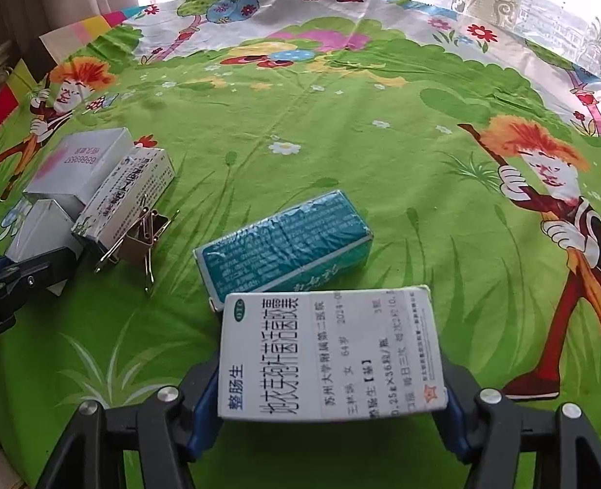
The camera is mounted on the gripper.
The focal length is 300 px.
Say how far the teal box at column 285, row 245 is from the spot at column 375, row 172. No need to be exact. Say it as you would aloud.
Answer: four inches
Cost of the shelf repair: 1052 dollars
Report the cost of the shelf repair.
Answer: 1052 dollars
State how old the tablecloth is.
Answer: The photo can't show its age.
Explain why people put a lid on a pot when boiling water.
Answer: A lid traps heat so the water boils faster.
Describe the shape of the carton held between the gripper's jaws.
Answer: It is a rectangular box.
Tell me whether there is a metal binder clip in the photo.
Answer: Yes, there is.
